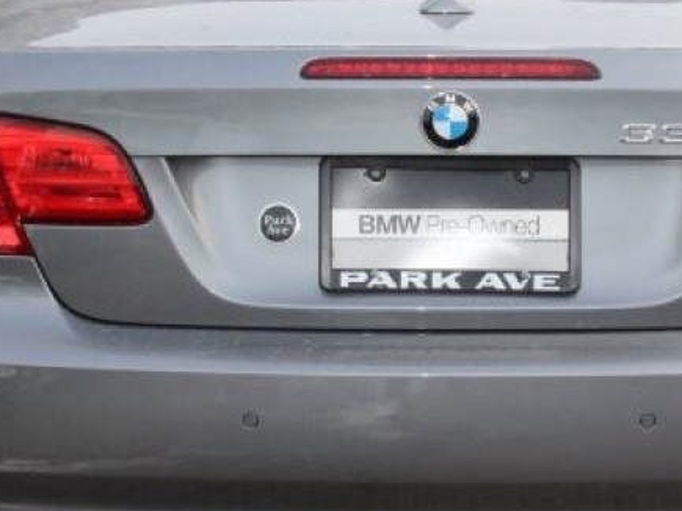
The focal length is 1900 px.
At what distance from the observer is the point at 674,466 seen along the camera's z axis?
2639mm

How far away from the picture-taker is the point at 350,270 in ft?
8.89

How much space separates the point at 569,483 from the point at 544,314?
0.24m

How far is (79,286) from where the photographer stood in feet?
9.03

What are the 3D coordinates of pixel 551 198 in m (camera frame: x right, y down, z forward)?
(0.30, -0.08, 2.69)

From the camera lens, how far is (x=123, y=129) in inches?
107

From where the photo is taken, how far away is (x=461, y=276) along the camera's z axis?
270 cm

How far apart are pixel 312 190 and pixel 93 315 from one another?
1.19 feet

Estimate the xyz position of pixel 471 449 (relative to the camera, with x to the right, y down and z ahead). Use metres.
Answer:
(0.18, 0.27, 2.64)

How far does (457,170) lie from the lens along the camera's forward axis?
2.71 meters

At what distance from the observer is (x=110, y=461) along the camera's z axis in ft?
8.85

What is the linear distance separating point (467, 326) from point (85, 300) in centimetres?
55

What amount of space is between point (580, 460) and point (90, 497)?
0.70 metres

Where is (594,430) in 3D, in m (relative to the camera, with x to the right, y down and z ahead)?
(0.35, 0.24, 2.63)

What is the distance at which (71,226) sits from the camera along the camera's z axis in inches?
108

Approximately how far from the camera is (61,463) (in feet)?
8.91

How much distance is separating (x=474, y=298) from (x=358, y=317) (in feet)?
0.55

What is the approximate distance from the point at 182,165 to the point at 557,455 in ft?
2.20
